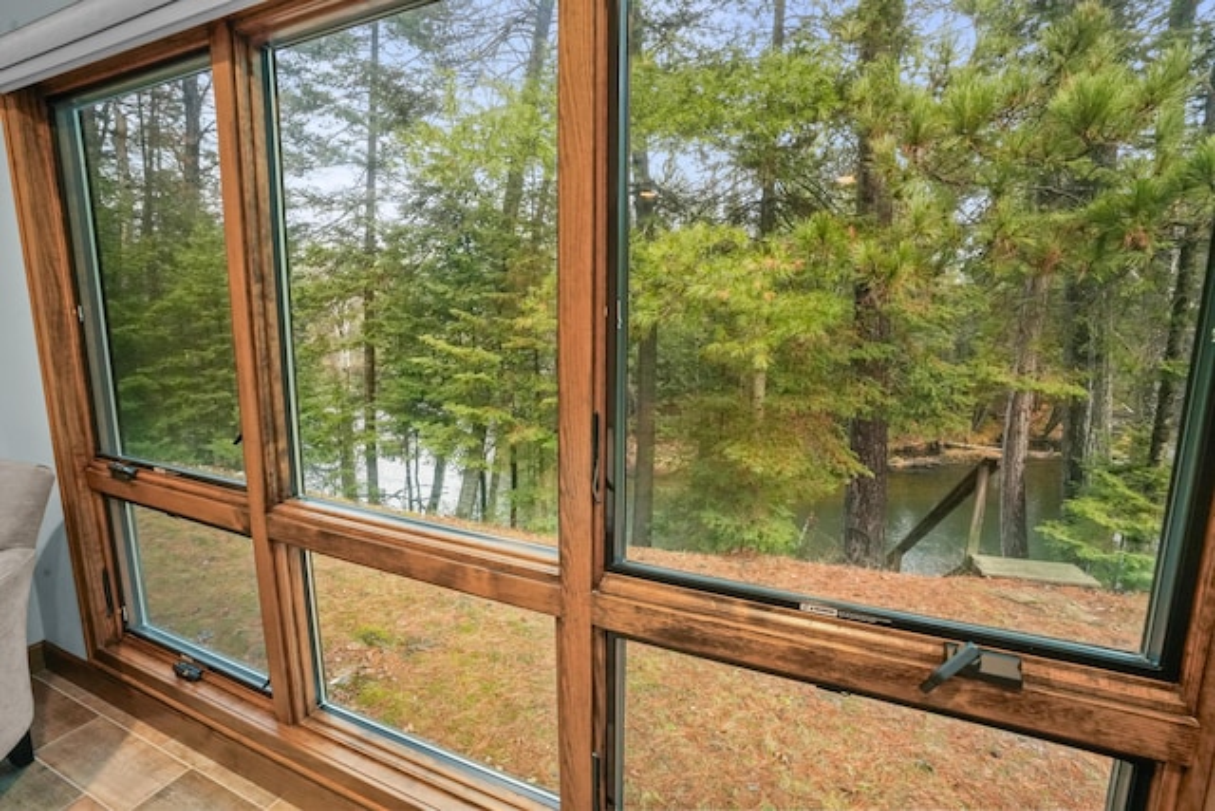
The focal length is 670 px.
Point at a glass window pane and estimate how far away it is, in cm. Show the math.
Pixel: (156, 272)
Edge pixels: (137, 90), (175, 466)
Span in pixels = sqrt((175 - 137)^2 + (466 - 90)^2) = 378 px
Real span: about 92.7 cm
Distance = focal length * real span / span in pixels = 670 * 92.7 / 378 = 164.3 cm
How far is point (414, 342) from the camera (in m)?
1.401
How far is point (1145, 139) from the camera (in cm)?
81.7
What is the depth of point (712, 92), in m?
1.100
